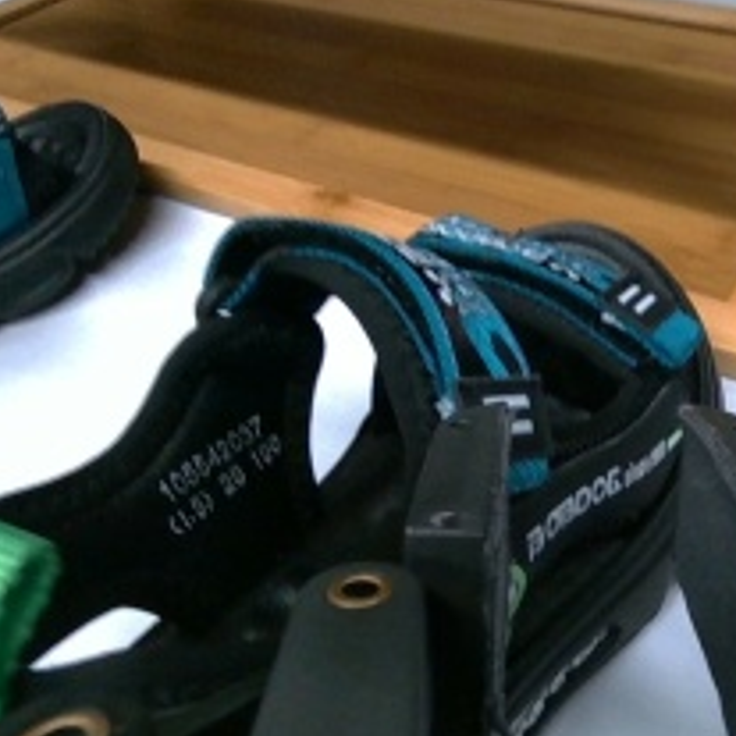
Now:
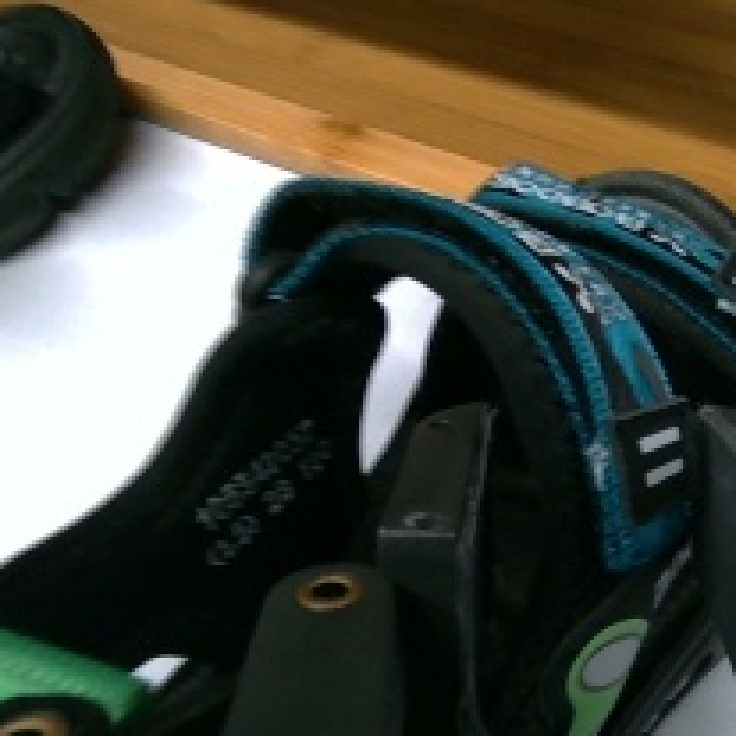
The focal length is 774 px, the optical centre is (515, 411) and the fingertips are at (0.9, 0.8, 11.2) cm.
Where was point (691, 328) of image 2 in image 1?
[582, 339]
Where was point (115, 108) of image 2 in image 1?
[135, 185]
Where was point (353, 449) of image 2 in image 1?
[305, 447]
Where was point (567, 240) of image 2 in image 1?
[475, 268]
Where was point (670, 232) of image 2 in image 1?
[569, 263]
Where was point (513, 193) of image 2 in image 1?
[440, 236]
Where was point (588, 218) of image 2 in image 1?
[497, 253]
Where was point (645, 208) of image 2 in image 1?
[564, 248]
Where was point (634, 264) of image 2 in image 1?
[535, 288]
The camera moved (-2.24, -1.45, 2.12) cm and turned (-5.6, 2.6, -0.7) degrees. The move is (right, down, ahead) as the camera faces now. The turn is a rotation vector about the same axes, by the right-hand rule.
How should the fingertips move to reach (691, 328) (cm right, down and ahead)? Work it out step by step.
Same point in image 1: (582, 339)
Lens distortion: small
Without the rotation = (582, 339) rotated by (5.6, -2.6, 0.7) degrees = (549, 263)
Disparity in x = 549 − 691 = -142 px
Pixels from centre = 549 − 515 = 34 px
Depth = (focal length × move right − pixels from centre × move ahead) ÷ disparity = (774 × (-2.24) − 34 × 2.12) ÷ (-142) = (-1733.76 − 72.08) ÷ (-142) = -1805.84 ÷ (-142) = 12.7 cm
Right of the camera = (x − centre x) × depth ÷ focal length = (691 − 515) × 12.7 ÷ 774 = 2.9 cm
Down from the camera = (y − centre y) × depth ÷ focal length = (328 − 411) × 12.7 ÷ 774 = -1.4 cm
Offset = (right, down, depth) − fingertips = (2.9, -1.4, 12.7) − (0.9, 0.8, 11.2) = (2.0, -2.2, 1.5) cm
Would closing now pinch that exact spot? no
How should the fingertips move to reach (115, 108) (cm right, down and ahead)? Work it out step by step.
Same point in image 1: (135, 185)
Lens distortion: small
Without the rotation = (135, 185) rotated by (5.6, -2.6, 0.7) degrees = (79, 88)
Disparity in x = 79 − 115 = -36 px
Pixels from centre = 79 − 515 = -436 px
Depth = (focal length × move right − pixels from centre × move ahead) ÷ disparity = (774 × (-2.24) − (-436) × 2.12) ÷ (-36) = (-1733.76 − (-924.32)) ÷ (-36) = -809.44 ÷ (-36) = 22.5 cm
Right of the camera ≈ -11.8 cm
Down from the camera ≈ -8.9 cm
Offset = (right, down, depth) − fingertips = (-11.8, -8.9, 22.5) − (0.9, 0.8, 11.2) = (-12.7, -9.7, 11.3) cm
Would closing now pinch that exact spot? no
